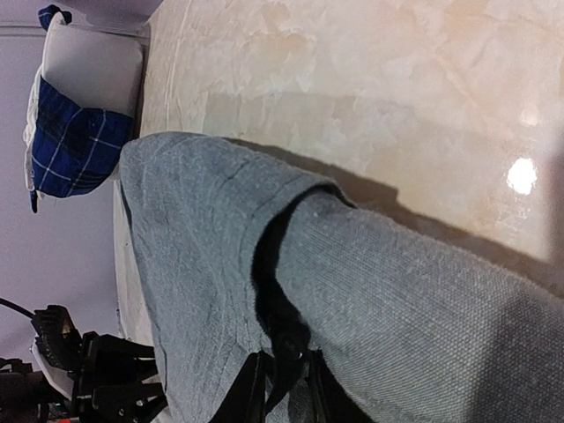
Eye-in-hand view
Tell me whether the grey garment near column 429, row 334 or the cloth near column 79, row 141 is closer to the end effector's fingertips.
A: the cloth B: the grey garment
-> B: the grey garment
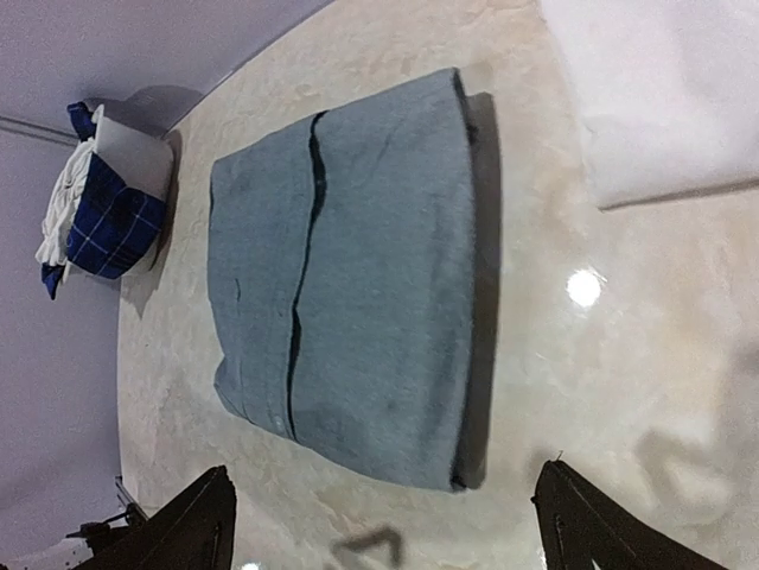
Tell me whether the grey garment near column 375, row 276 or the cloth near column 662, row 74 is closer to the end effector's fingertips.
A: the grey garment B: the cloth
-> A: the grey garment
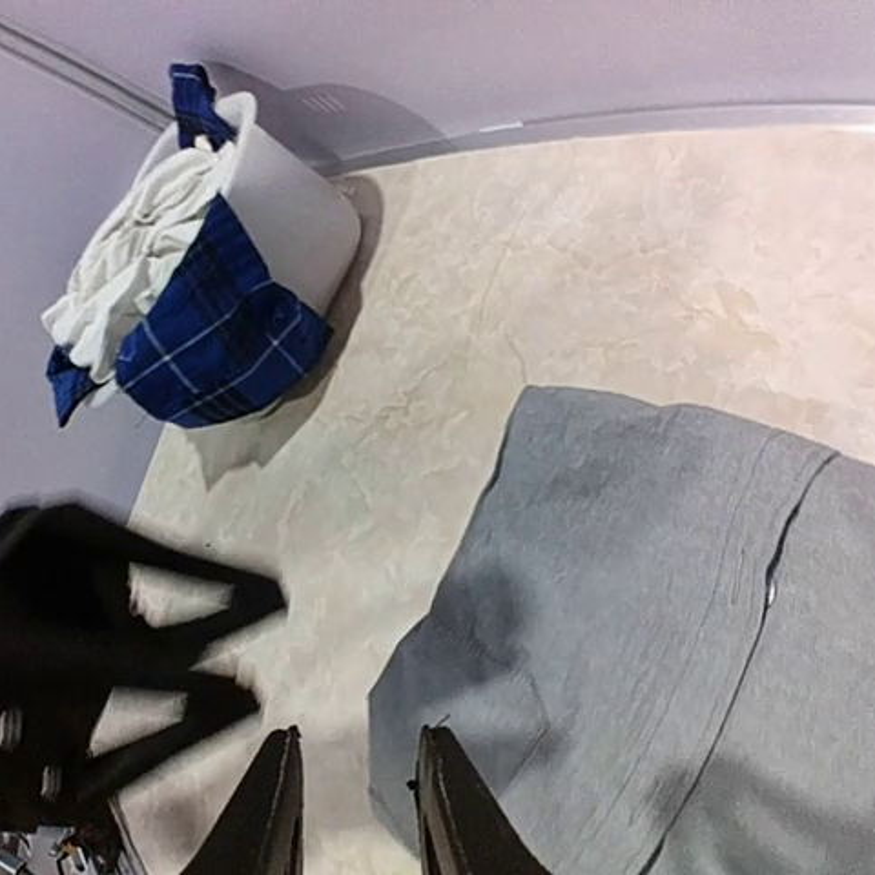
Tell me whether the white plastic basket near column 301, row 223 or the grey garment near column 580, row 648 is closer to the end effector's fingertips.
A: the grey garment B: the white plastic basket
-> A: the grey garment
